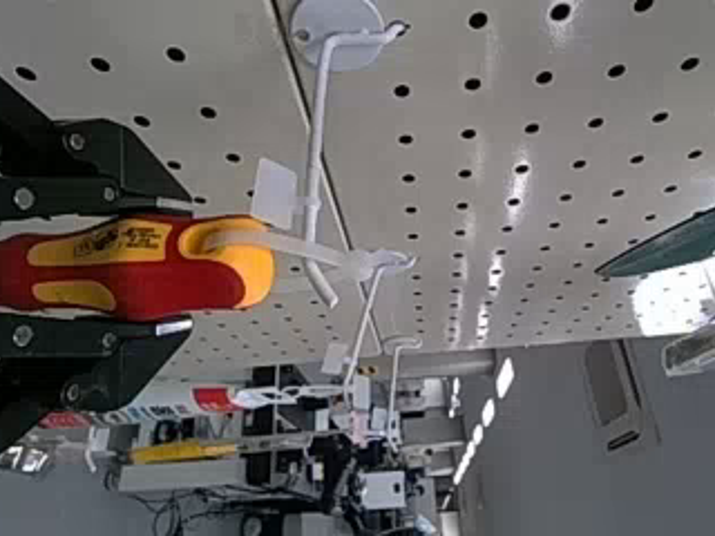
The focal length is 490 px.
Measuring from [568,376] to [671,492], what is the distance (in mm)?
1104

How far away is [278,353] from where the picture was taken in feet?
1.62

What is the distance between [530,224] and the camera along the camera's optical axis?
0.29 meters

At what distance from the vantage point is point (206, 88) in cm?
19.7

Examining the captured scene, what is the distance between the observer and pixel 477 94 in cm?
20.0

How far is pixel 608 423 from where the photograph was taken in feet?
9.42

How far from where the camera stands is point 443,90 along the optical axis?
0.20m

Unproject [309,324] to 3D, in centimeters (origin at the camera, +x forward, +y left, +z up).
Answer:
(43.0, 4.1, -5.0)

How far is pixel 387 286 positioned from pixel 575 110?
0.636ft

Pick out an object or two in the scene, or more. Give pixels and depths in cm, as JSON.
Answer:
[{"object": "white hook", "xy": [316, 144], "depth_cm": 15.4}]

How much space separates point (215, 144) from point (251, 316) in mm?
209

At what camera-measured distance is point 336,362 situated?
0.962 ft

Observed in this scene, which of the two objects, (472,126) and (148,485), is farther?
(148,485)

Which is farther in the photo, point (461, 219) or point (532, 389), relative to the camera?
point (532, 389)

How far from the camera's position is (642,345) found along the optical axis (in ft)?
8.76

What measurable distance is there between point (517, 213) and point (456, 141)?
77mm

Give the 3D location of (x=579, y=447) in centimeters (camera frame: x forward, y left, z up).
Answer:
(311.8, -148.0, -119.8)

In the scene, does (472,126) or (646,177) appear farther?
(646,177)
